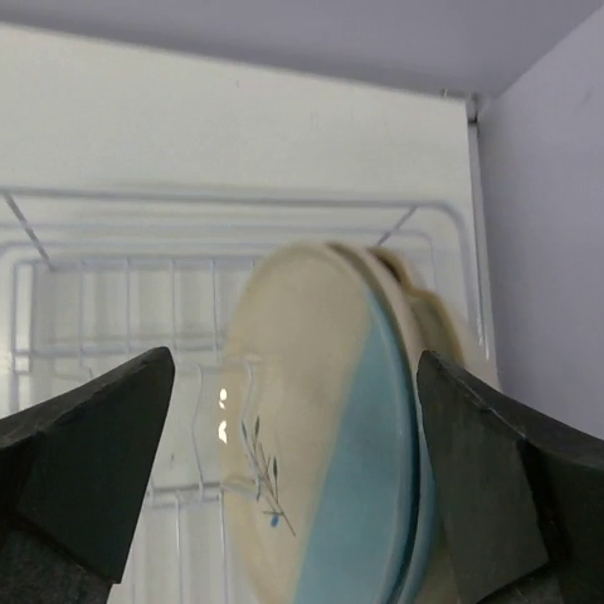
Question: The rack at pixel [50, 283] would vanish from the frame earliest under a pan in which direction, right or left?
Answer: Right.

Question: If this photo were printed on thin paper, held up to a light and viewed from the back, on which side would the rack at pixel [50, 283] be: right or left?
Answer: Right.

